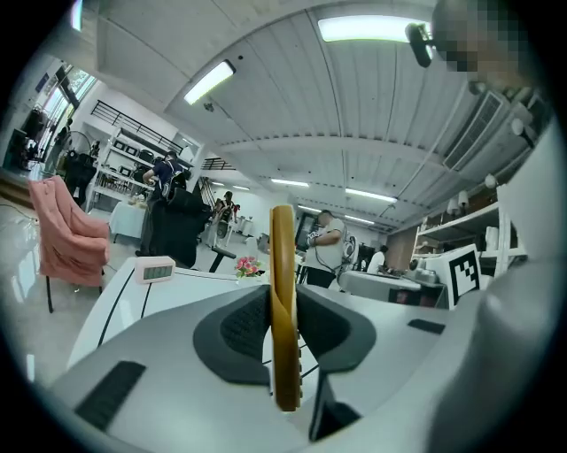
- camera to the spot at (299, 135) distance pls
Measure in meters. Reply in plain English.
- The spot at (299, 135) is at a depth of 2.33 m.
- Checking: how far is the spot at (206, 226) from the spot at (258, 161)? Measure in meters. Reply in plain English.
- A string stretched from the spot at (206, 226) to the spot at (258, 161) would measure 2.46 m.
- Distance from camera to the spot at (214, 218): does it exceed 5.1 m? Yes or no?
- no
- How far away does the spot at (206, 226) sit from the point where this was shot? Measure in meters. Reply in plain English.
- Measured from the camera, the spot at (206, 226) is 3.42 m away.
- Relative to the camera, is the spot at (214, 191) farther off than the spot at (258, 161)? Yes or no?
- yes
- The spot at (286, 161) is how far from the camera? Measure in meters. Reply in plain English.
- In this image, the depth of the spot at (286, 161) is roughly 3.43 m.
